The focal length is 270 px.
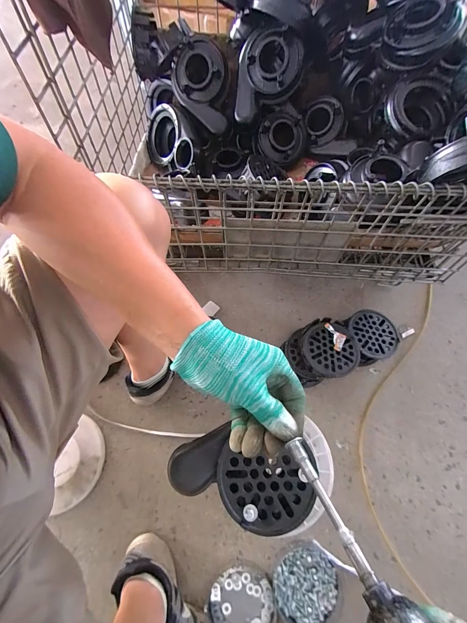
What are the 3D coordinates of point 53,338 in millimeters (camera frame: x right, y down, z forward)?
(-226, 34, 342)

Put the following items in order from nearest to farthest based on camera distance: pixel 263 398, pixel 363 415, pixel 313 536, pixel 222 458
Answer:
pixel 263 398, pixel 222 458, pixel 313 536, pixel 363 415

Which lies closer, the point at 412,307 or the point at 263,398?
the point at 263,398

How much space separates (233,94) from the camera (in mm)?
676

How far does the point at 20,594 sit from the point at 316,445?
42.1 cm

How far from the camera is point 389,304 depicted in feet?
2.562

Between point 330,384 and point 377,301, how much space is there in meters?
0.282

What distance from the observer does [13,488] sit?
1.014 ft

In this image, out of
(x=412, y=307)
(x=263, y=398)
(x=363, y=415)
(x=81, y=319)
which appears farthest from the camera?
(x=412, y=307)

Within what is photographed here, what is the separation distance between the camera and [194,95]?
0.671 m

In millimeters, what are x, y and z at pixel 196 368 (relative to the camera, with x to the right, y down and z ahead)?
(-34, 53, 252)

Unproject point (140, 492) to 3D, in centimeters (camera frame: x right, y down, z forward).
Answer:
(-21.3, 41.6, 62.5)

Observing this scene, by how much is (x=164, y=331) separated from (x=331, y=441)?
0.588m

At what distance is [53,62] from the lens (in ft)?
1.282

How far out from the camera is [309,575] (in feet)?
1.830

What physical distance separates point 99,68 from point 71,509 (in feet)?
2.981

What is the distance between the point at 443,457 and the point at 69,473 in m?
0.861

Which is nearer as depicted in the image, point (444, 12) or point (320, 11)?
point (444, 12)

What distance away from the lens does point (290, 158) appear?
2.374 feet

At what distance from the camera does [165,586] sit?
0.501m

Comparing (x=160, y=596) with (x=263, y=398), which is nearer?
(x=263, y=398)

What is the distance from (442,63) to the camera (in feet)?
1.836

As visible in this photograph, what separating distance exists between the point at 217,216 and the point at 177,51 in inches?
18.10
